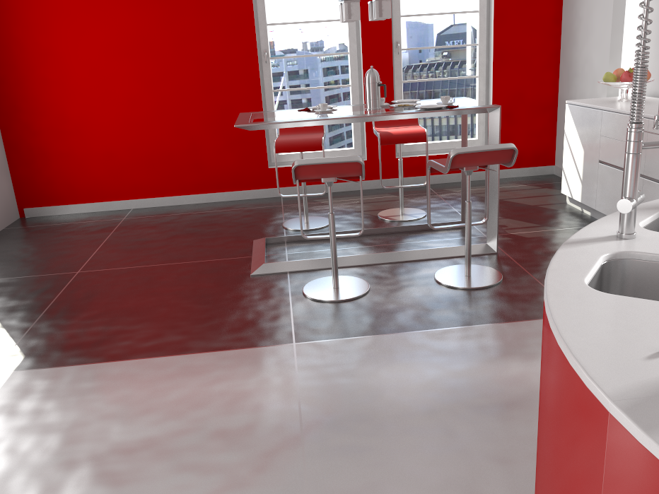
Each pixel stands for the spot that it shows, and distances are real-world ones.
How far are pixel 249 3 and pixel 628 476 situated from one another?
5.69 m

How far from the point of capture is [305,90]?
625 centimetres

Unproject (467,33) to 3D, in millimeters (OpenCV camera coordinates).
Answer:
(1365, -2119, 6233)

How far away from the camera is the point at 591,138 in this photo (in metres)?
4.83

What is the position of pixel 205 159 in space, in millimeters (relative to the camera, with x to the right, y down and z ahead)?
(-1233, -871, 6242)

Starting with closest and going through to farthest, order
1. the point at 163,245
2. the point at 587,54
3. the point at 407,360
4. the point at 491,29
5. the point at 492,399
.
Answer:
the point at 492,399 < the point at 407,360 < the point at 163,245 < the point at 587,54 < the point at 491,29

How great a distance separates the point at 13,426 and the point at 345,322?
5.40 ft

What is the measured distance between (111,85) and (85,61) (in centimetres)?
30

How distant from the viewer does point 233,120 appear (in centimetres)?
615

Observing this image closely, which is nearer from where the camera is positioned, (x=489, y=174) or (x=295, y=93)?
(x=489, y=174)

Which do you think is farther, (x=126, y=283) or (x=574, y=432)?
(x=126, y=283)

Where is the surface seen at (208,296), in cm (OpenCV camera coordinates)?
(-75, 31, 390)

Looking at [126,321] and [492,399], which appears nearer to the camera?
[492,399]

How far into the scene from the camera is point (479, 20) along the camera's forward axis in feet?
20.3

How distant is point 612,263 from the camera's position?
162 centimetres

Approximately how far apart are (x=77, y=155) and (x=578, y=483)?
19.4 ft

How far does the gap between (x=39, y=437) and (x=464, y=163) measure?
2.50m

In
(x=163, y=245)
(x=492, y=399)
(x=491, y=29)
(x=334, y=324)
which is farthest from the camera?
(x=491, y=29)

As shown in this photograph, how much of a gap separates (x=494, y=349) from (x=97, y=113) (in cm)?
462

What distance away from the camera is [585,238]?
174 centimetres

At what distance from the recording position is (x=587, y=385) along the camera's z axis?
1.05 metres

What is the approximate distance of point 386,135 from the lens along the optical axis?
5.05 meters

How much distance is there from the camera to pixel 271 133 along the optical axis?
6.33 meters
